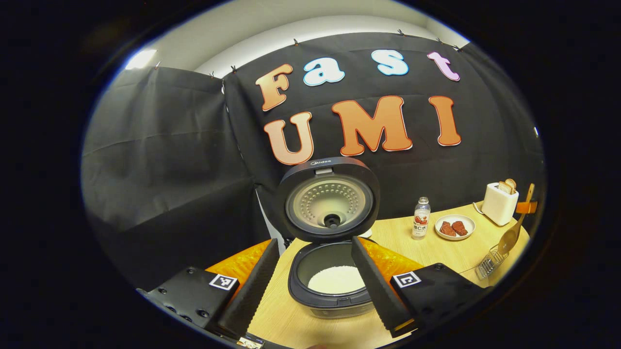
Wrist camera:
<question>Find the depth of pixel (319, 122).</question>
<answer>Approx. 75.9 cm</answer>
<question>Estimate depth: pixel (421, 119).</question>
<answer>Approx. 54.2 cm</answer>
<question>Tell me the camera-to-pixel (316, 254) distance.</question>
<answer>Approx. 37.2 cm</answer>
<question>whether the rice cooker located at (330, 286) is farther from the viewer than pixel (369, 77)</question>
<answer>No</answer>
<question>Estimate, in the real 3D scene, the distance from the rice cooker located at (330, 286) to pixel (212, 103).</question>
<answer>Approx. 129.4 cm</answer>
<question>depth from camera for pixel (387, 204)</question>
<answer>Approx. 71.6 cm</answer>
